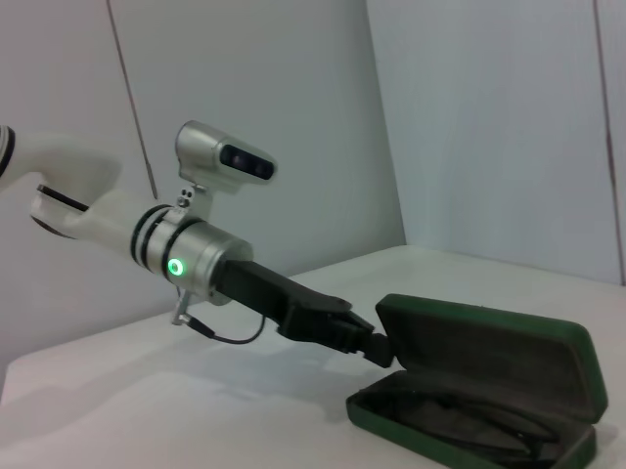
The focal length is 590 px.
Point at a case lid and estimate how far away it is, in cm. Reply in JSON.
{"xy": [535, 362], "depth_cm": 37.8}
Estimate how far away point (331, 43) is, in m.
0.890
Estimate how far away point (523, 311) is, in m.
0.612
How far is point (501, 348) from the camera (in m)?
0.394
